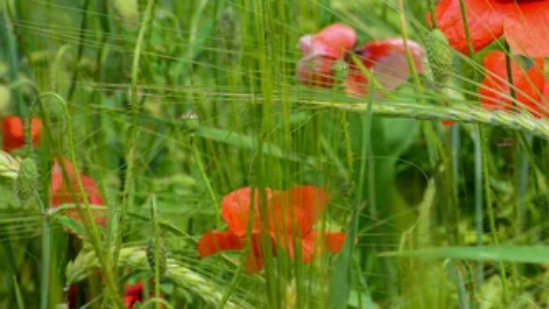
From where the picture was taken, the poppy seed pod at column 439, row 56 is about 80.5 centimeters away.
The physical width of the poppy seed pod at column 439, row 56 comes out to 0.9 centimeters.
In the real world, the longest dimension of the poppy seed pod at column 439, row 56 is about 2.0 centimeters.
